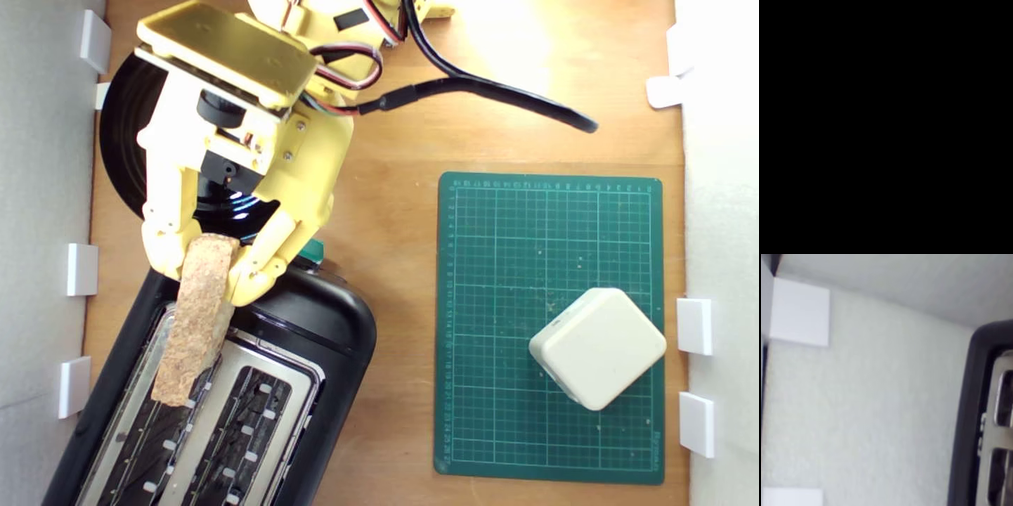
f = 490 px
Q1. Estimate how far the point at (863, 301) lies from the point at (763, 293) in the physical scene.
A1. 12.3 centimetres

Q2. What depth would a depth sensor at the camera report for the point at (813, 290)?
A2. 58.1 centimetres

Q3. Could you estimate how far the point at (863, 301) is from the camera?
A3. 61.0 centimetres

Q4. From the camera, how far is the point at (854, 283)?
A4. 59.6 centimetres

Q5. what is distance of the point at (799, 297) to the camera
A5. 57.1 centimetres

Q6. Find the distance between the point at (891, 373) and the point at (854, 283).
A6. 11.2 centimetres

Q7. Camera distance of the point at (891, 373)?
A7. 59.0 centimetres

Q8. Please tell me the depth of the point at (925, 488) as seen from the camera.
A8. 55.0 centimetres

